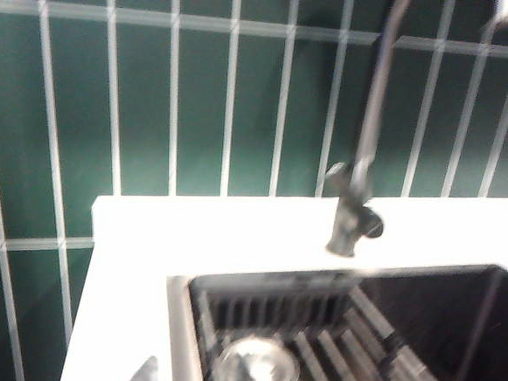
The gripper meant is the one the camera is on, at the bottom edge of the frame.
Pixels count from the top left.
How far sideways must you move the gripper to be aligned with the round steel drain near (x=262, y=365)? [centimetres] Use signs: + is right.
3.6
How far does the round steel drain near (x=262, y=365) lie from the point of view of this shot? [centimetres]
42.5
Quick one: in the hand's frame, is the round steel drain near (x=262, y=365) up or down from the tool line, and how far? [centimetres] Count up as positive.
-27.2
